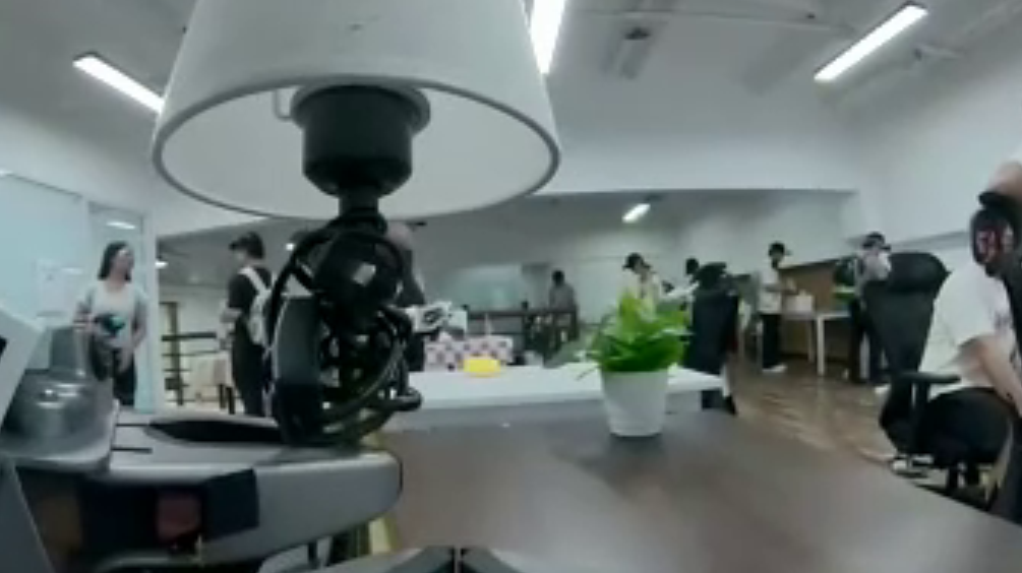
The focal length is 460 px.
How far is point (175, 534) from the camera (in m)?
0.111
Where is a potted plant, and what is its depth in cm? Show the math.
Location: (636, 352)
Edge pixels: (586, 354), (665, 377)
Span in pixels = √((665 - 586)² + (377 - 354)²) = 82 px
Physical span ≈ 12.2 cm
Distance = focal length × physical span / span in pixels = 460 × 12.2 / 82 = 68.4 cm
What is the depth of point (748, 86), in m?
3.784
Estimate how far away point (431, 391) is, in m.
1.204
